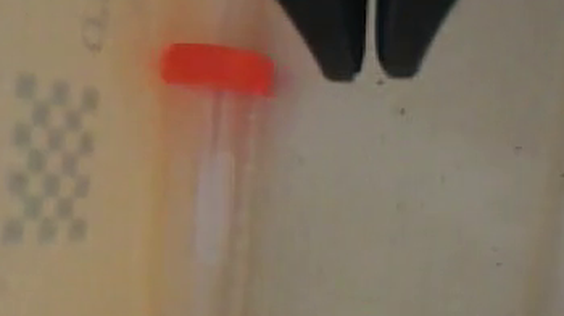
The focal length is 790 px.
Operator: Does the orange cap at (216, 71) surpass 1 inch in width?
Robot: nope
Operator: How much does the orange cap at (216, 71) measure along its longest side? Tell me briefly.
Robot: 1.5 inches end to end.
